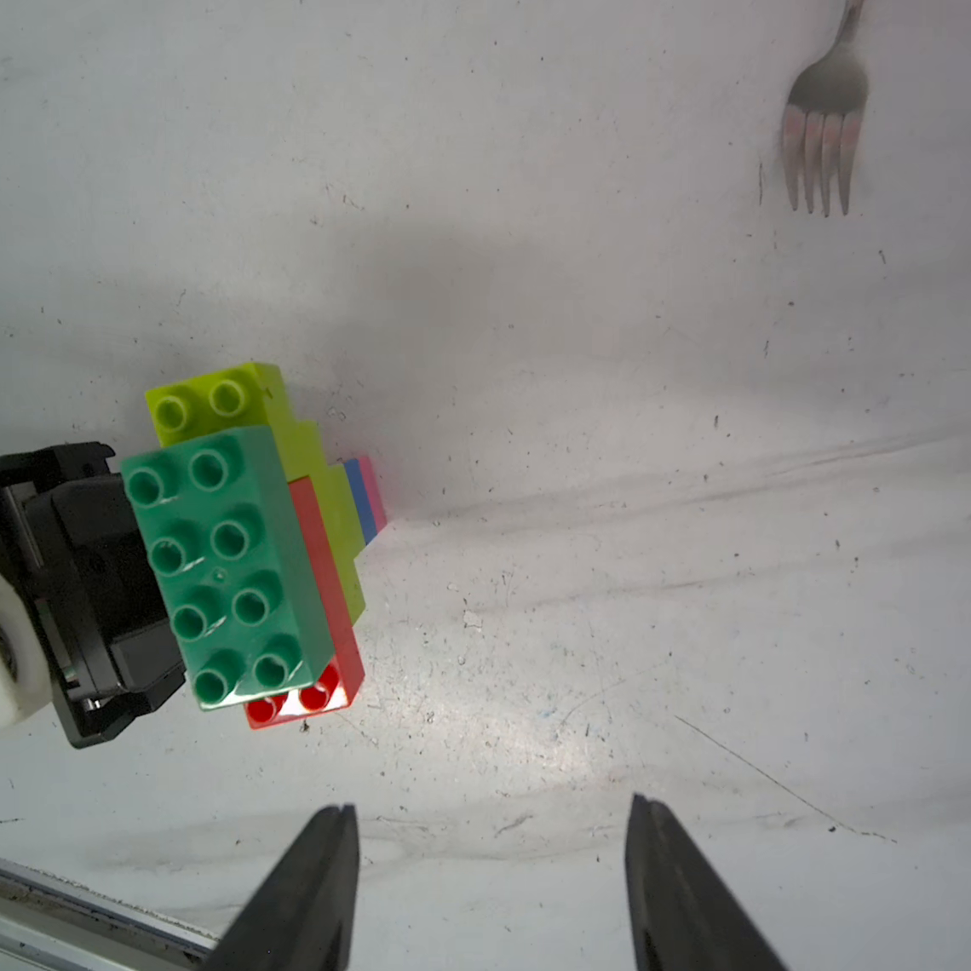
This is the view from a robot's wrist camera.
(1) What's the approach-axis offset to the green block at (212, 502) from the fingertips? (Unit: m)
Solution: 0.066 m forward.
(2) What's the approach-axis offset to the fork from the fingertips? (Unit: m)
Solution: 0.197 m forward.
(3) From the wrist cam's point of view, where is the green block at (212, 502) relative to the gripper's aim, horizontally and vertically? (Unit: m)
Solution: The move is 0.070 m left and 0.026 m up.
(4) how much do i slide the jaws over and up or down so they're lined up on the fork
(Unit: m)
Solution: Slide 0.127 m right and 0.125 m up.
